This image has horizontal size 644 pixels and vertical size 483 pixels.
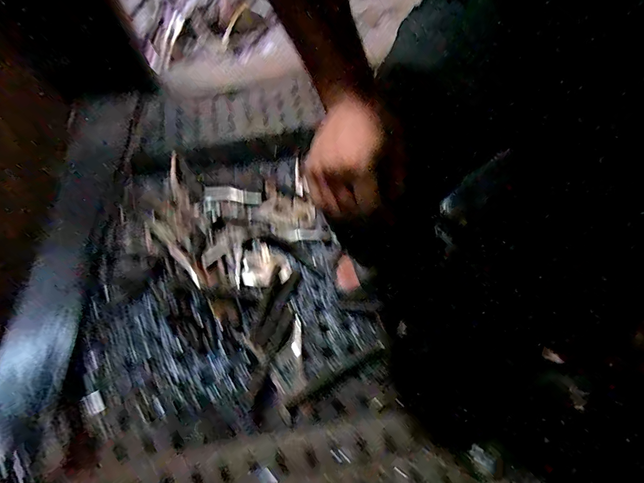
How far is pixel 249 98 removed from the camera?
1.100 metres

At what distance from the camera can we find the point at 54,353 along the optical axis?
2.356 feet

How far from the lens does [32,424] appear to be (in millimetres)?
623

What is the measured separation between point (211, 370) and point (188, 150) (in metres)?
0.586

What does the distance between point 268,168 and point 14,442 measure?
2.402ft

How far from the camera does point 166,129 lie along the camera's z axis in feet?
3.470

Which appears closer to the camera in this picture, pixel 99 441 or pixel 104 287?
pixel 99 441

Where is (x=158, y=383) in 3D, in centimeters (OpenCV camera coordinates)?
(-33.6, 29.2, 72.4)

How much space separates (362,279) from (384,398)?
23.1cm

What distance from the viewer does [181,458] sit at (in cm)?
62.4

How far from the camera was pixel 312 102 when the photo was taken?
1.109 m

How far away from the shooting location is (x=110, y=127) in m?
0.937

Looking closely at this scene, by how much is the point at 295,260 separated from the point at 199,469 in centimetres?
43.6

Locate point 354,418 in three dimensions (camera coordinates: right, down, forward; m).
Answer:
(0.059, 0.326, 0.651)

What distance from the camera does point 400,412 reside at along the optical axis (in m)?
0.647

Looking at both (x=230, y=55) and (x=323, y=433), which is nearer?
(x=323, y=433)

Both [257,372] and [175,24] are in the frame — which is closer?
[257,372]

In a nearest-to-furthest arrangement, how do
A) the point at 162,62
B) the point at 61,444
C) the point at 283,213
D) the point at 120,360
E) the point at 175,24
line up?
the point at 61,444 → the point at 120,360 → the point at 283,213 → the point at 162,62 → the point at 175,24

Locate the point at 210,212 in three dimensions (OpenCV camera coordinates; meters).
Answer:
(-0.271, -0.071, 0.859)

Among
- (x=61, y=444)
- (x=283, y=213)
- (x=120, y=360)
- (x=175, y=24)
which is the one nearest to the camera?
(x=61, y=444)

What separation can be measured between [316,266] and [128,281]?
1.402 ft

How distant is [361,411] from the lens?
0.658 metres

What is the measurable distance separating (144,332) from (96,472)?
25.7 cm
